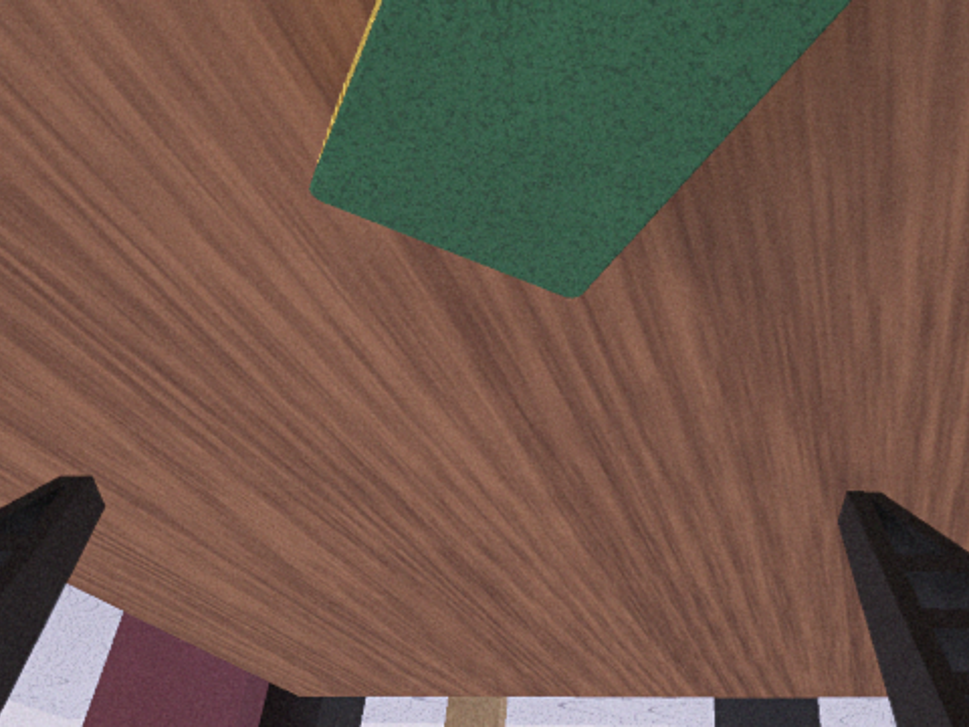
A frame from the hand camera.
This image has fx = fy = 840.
Moving straight along its axis, the tool tip reaches the level of the sponge at (548, 120) after 8.8cm.
In the photo, point (558, 483) is found to the right of the gripper.
The z-distance from the camera to point (416, 156) is 16.9cm.
From the fingertips, the distance to point (418, 314) comes to 17.2cm.
To center on point (416, 156), the arm must translate left.
